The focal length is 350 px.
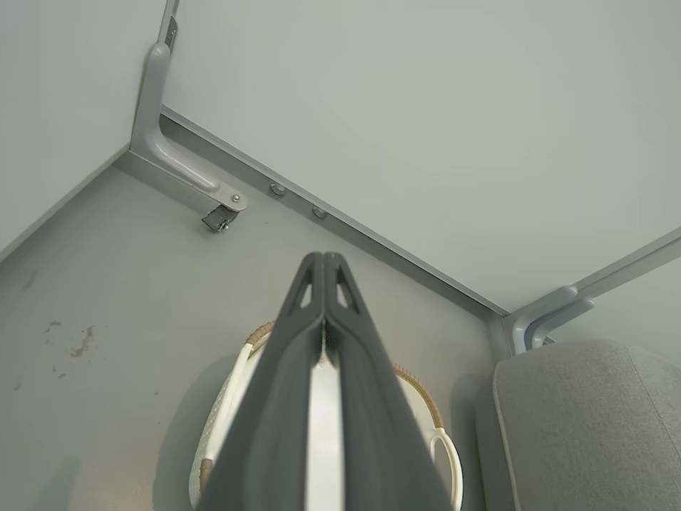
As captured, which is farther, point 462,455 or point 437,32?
point 462,455

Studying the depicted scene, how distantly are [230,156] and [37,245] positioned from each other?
1.230ft

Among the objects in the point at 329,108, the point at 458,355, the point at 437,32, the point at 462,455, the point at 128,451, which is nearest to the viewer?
the point at 128,451

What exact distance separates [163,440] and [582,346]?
2.052ft

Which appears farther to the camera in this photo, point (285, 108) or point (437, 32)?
point (285, 108)

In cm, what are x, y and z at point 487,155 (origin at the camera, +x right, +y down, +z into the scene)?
(25.2, -17.1, 61.0)

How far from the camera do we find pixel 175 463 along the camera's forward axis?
15.85 inches

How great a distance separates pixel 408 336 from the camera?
754 millimetres

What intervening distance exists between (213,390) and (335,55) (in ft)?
1.707

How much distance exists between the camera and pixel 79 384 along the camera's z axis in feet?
1.271

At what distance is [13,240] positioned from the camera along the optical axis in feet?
1.146

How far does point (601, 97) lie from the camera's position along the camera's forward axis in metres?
0.524

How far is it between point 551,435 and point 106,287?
672 millimetres

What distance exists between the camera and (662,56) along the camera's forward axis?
47.7 cm

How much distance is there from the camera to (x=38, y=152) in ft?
1.025

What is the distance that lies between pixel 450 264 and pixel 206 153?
57.5cm

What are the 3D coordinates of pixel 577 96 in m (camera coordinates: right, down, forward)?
(0.351, -0.237, 0.526)

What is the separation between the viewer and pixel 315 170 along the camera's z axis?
2.176ft

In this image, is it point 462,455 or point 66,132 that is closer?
point 66,132

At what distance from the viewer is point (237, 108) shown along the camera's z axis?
588mm

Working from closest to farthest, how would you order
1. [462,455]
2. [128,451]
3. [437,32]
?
[128,451] < [437,32] < [462,455]

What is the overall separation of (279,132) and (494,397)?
602mm

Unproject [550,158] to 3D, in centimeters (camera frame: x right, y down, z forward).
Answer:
(35.2, -16.3, 60.1)
